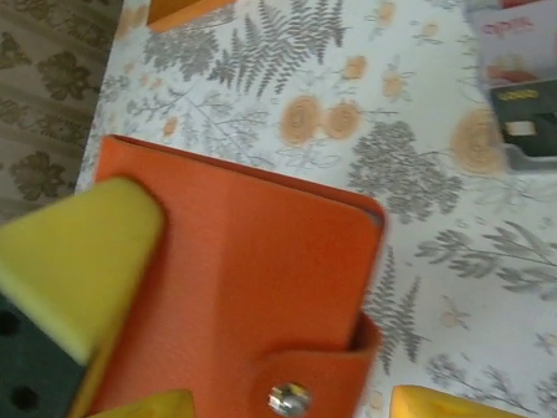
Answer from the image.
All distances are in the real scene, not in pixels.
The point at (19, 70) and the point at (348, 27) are 471 millimeters apart.
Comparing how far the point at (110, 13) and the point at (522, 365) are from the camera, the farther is the point at (110, 13).
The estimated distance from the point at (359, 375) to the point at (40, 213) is 83 millimeters.
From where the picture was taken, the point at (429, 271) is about 282 millimeters away.
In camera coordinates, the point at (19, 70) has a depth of 632 millimeters.
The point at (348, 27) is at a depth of 366 millimeters.
